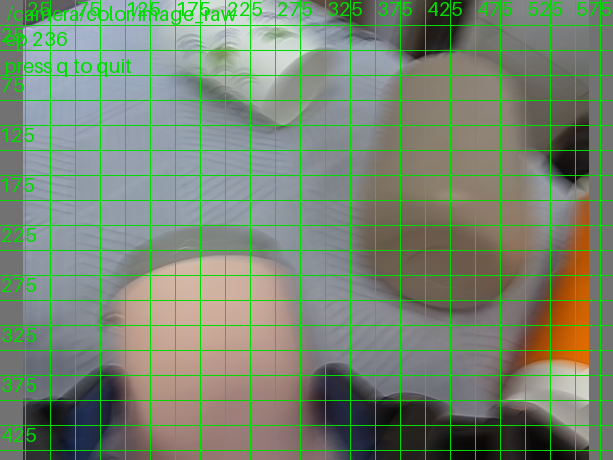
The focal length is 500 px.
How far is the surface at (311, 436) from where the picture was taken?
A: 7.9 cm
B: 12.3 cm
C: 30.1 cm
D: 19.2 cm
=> B
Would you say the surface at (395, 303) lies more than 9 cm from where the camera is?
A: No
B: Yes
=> B
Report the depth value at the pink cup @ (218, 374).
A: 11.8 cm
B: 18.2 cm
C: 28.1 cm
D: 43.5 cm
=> A
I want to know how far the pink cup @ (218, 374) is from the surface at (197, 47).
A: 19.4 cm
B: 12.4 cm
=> A
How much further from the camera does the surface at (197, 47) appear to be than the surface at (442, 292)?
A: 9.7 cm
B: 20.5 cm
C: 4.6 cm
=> C
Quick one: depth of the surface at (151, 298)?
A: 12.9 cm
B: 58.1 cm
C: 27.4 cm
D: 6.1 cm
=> A
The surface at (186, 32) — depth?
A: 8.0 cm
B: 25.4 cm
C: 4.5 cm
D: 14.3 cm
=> B
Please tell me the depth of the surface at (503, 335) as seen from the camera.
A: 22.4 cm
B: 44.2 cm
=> A
